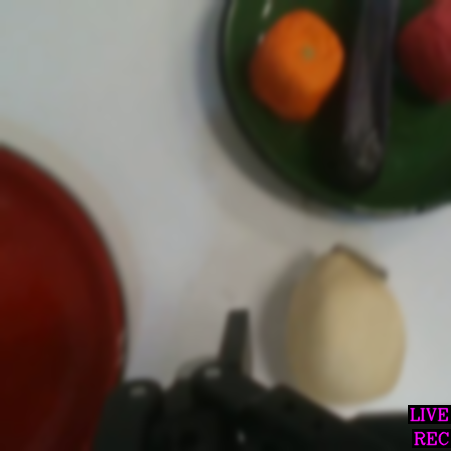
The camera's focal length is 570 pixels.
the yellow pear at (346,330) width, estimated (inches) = 2.8
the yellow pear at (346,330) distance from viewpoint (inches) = 12.8
